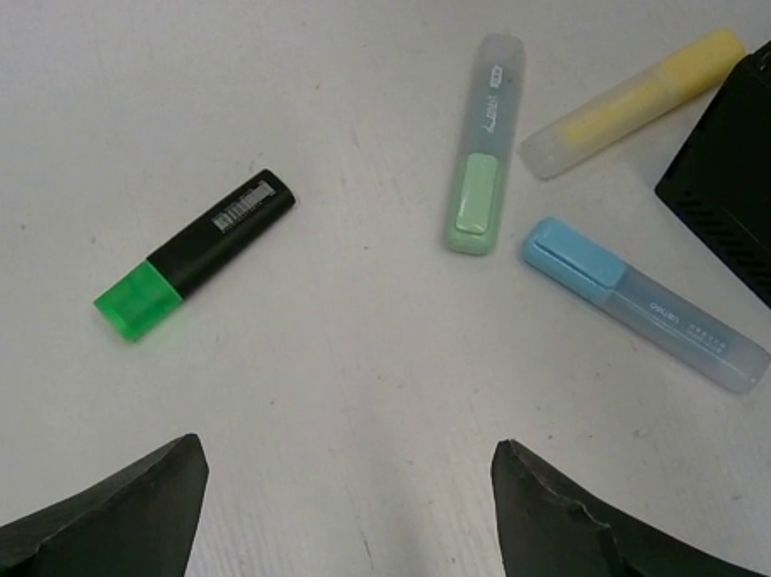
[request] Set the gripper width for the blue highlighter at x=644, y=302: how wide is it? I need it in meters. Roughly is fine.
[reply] 0.02 m
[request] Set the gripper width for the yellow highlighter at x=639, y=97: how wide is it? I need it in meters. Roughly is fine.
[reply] 0.02 m
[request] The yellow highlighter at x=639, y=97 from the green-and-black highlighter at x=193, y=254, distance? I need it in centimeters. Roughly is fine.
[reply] 23 cm
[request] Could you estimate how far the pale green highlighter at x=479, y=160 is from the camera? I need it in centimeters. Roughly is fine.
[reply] 31 cm
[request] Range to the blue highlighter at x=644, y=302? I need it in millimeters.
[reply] 292 mm
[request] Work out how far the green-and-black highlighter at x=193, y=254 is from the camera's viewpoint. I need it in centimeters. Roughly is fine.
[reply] 31 cm
